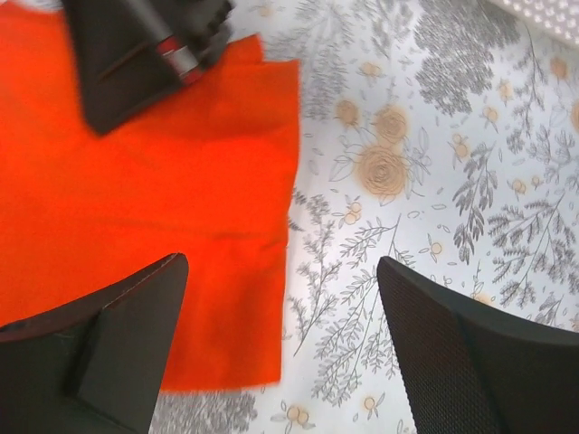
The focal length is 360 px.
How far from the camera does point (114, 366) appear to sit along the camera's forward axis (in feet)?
0.29

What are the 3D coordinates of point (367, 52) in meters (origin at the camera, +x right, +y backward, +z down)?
(0.073, -0.300, -0.142)

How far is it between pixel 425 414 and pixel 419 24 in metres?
0.32

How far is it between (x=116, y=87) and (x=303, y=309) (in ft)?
0.62

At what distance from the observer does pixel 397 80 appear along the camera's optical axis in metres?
0.30

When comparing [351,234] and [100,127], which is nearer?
[100,127]

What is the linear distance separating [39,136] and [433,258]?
0.29 meters

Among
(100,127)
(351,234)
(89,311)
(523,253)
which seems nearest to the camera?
(89,311)

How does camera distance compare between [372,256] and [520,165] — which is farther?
[520,165]

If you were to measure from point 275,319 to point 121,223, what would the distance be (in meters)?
0.12

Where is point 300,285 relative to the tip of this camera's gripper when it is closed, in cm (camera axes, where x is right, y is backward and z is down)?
(1.5, -11.8, 3.1)

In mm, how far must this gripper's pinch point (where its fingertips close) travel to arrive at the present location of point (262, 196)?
109

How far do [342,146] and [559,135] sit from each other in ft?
0.70

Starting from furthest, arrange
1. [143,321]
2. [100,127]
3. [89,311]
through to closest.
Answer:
[100,127] > [143,321] > [89,311]

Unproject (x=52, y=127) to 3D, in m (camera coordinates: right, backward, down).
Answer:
(-0.143, -0.219, -0.058)

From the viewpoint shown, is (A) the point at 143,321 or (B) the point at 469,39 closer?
(A) the point at 143,321

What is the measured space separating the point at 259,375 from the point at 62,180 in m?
0.18

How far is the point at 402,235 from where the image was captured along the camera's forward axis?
0.936 feet

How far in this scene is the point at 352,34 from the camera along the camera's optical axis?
29.9 cm

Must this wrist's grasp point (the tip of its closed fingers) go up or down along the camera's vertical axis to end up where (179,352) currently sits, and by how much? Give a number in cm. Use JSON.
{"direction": "down", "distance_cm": 7.0}

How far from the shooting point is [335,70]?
29.2cm

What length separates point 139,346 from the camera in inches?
4.15

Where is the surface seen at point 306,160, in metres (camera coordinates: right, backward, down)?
(0.019, -0.279, -0.047)

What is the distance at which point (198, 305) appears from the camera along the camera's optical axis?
9.54 inches

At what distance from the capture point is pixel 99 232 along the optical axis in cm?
23.0

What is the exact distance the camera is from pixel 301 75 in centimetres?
28.7

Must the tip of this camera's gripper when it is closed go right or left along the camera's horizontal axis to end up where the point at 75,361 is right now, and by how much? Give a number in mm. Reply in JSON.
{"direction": "left", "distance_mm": 42}
